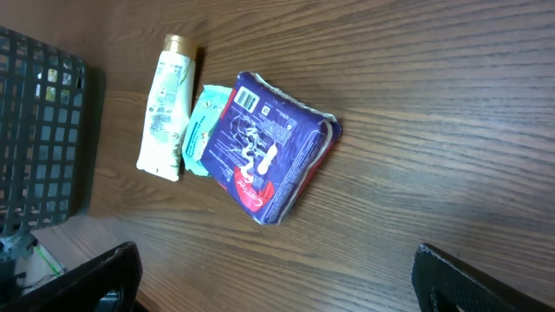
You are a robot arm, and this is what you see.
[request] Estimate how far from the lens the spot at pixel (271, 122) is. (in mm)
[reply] Around 285 millimetres.
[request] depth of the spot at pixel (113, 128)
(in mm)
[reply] Around 577 millimetres.
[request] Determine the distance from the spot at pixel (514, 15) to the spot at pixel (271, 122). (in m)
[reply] Around 0.222 metres.
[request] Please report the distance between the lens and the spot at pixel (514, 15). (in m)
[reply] Around 0.226 metres.
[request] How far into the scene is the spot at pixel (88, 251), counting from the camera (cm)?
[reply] Around 60.6 centimetres.
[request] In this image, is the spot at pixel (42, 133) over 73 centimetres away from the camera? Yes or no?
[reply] No.
